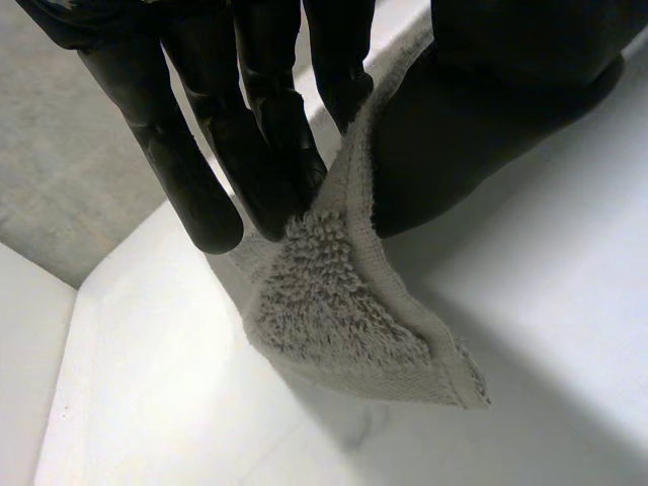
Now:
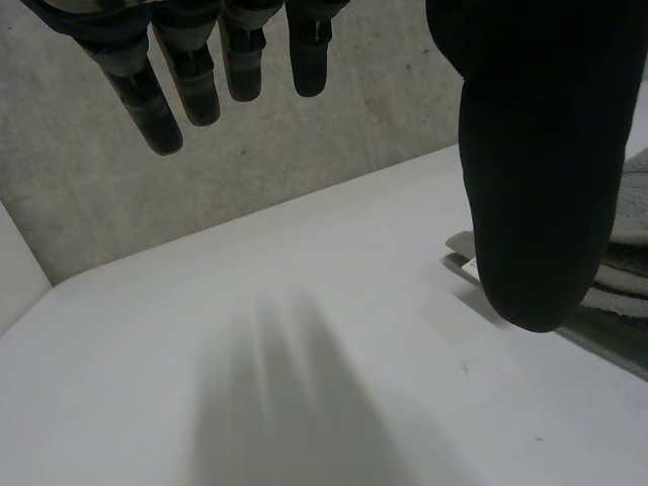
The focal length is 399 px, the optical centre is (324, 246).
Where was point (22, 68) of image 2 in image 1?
out of view
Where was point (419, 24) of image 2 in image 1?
out of view
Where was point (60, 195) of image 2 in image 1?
[37, 202]
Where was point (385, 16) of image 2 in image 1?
out of view
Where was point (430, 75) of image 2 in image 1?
out of view
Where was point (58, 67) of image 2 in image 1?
out of view
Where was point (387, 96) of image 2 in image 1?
out of view
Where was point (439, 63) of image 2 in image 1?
out of view
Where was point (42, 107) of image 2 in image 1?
out of view
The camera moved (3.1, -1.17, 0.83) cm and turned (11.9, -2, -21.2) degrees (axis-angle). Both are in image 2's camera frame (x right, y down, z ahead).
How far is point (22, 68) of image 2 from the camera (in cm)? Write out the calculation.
In image 1: out of view, so can't triangulate
Estimated depth ≈ 54.6 cm
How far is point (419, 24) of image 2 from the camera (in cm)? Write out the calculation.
In image 1: out of view, so can't triangulate
Estimated depth ≈ 65.4 cm
